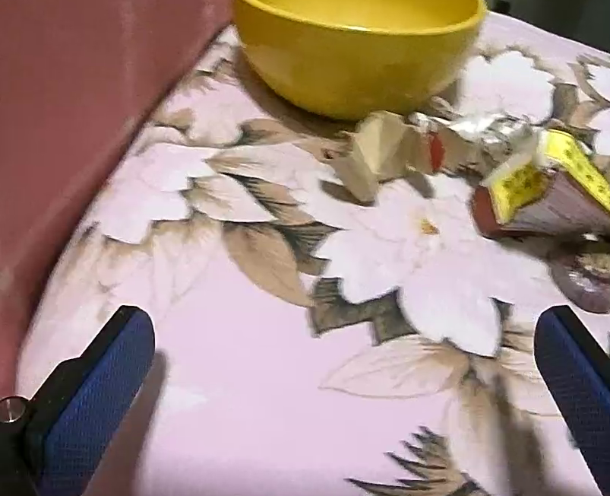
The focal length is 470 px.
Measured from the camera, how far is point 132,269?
0.153 metres

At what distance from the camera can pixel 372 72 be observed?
191 mm

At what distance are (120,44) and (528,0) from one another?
1386 mm

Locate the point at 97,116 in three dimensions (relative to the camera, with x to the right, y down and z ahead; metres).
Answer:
(-0.089, -0.052, 0.178)

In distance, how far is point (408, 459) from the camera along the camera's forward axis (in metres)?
0.119

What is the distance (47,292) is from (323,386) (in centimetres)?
10.5

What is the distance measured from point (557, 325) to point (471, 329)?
5.6cm

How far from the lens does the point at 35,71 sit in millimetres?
128

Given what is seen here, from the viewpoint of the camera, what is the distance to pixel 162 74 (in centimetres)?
22.5

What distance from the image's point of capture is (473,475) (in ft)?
0.376

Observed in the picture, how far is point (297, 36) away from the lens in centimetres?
18.3

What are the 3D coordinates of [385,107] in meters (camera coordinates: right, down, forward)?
(0.038, -0.066, 0.212)

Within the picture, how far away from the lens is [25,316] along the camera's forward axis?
15.9 centimetres

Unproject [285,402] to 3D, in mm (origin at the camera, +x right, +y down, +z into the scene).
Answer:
(-6, 45, 130)

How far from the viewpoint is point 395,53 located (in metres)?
0.182

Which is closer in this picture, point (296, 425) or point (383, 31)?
point (296, 425)

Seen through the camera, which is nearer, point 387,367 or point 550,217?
point 387,367

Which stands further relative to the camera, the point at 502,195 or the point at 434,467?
the point at 502,195

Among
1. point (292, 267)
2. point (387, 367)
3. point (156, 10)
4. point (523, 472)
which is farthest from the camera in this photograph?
point (156, 10)

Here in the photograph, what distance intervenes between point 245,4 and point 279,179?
0.270ft

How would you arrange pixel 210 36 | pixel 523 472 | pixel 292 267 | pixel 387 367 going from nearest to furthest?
pixel 523 472, pixel 387 367, pixel 292 267, pixel 210 36

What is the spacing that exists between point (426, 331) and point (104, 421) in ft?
0.340

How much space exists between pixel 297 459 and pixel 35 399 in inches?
2.77
